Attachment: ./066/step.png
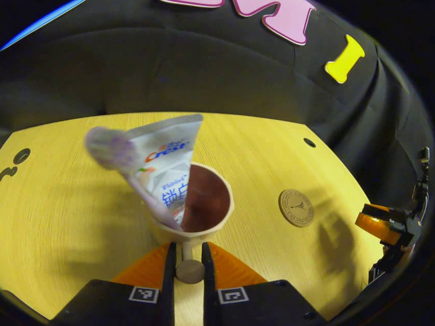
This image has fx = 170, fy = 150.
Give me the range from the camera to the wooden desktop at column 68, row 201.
15.1 centimeters

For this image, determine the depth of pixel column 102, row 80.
22.7 centimeters

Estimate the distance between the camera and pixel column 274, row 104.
47.3 centimeters

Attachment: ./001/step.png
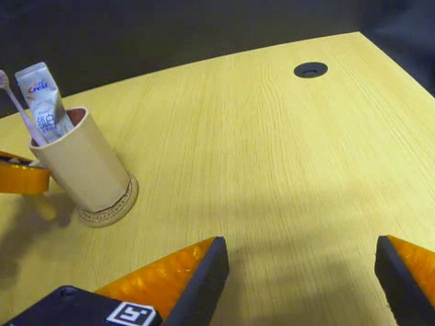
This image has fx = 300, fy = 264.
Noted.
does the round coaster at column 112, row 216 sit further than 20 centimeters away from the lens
yes

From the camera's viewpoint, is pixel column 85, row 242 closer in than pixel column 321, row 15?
yes

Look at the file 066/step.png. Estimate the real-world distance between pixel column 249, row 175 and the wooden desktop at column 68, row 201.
30.2 centimeters

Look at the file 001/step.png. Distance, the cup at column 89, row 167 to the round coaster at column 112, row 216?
6.7 centimeters

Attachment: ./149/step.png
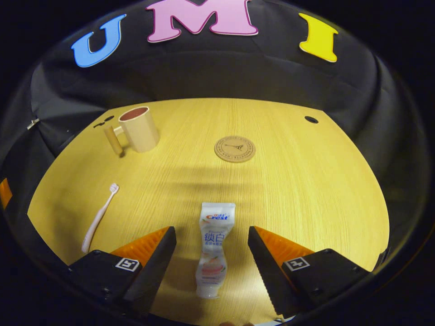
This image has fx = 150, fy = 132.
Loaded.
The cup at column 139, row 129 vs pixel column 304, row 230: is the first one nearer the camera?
no

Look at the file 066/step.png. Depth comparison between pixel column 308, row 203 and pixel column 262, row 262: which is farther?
pixel column 308, row 203

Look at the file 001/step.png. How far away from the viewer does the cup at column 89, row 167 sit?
28.8 centimeters

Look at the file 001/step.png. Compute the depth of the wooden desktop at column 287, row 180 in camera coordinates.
28.4 centimeters

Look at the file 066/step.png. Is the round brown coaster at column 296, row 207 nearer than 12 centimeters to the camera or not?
no

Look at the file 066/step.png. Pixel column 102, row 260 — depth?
11.9 centimeters

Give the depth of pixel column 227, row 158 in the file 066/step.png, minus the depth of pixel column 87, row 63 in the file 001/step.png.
-23.0 centimeters

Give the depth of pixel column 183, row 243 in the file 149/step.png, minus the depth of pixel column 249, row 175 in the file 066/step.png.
-11.9 centimeters

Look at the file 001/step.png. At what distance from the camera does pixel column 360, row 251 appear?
20.7 centimeters

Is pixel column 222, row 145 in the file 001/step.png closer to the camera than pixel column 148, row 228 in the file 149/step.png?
no

